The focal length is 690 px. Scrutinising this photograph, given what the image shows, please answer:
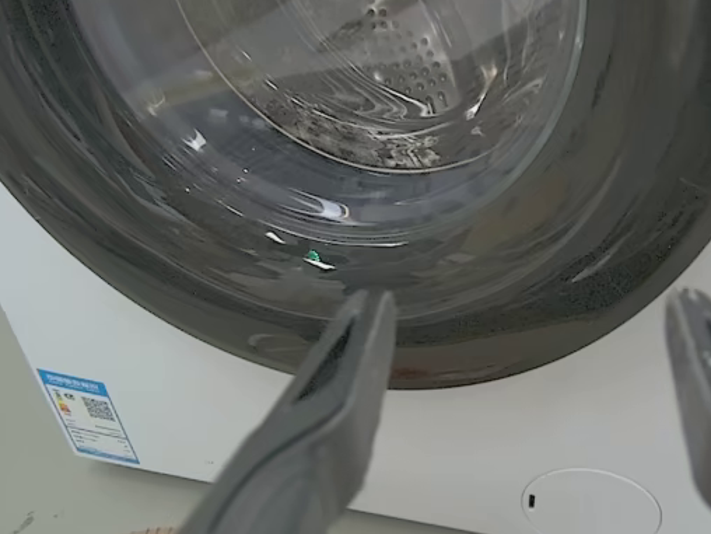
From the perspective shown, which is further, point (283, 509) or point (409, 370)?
point (409, 370)

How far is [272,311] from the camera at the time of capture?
1.615 feet

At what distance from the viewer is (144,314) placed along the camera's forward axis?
1.898 ft

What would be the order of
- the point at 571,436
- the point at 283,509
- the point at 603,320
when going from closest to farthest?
the point at 283,509, the point at 603,320, the point at 571,436

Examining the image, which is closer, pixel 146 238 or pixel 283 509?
pixel 283 509

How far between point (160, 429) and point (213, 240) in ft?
0.811

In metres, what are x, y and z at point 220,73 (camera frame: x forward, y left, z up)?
(0.490, 0.086, 0.127)

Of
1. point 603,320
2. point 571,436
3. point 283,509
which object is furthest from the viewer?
point 571,436

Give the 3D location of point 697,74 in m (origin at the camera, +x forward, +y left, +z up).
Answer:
(0.295, -0.155, 0.089)

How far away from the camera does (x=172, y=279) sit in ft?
1.655

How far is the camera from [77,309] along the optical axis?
60.6 cm

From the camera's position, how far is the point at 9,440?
2.694 feet

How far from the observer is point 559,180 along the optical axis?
36.9 centimetres

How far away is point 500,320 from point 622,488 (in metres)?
0.200

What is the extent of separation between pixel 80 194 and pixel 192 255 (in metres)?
0.077

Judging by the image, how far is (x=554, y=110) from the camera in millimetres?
362

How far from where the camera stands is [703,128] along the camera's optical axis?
11.96 inches

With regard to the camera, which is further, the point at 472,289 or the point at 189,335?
the point at 189,335

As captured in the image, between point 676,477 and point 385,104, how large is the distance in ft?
1.119

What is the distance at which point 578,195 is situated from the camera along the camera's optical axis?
1.193 ft

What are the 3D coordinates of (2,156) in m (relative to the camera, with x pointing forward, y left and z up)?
(0.492, 0.215, 0.069)

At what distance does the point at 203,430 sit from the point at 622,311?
405 mm
